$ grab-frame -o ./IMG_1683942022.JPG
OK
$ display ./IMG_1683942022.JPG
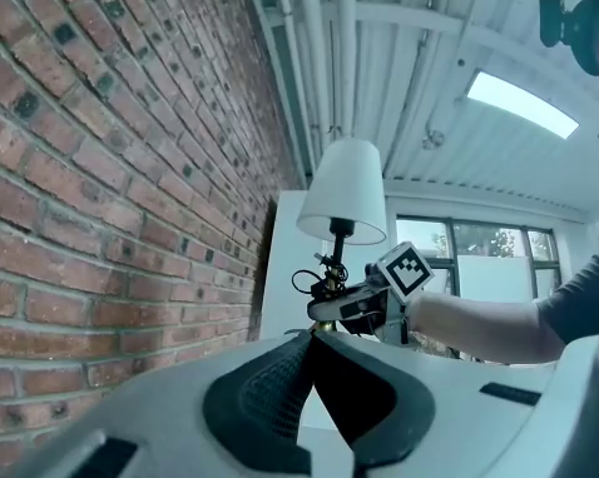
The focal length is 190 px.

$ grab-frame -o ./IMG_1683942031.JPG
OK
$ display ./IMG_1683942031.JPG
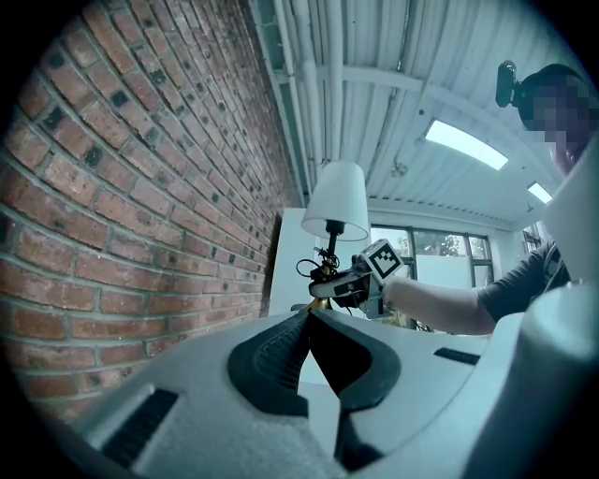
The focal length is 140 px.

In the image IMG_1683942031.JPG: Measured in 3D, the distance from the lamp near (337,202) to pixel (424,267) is 3.0 m.
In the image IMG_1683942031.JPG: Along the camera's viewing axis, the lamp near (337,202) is 0.3 m out.
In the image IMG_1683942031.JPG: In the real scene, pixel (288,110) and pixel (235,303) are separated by 1.5 m, point to point.
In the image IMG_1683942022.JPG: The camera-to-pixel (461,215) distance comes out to 2.3 m.
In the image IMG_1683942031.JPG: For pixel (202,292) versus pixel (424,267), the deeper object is pixel (424,267).
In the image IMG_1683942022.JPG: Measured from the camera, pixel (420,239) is 2.4 m away.
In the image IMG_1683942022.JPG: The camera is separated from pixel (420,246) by 2.3 m.
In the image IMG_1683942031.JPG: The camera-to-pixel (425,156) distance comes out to 1.3 m.
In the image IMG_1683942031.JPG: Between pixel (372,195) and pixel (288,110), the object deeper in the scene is pixel (372,195).
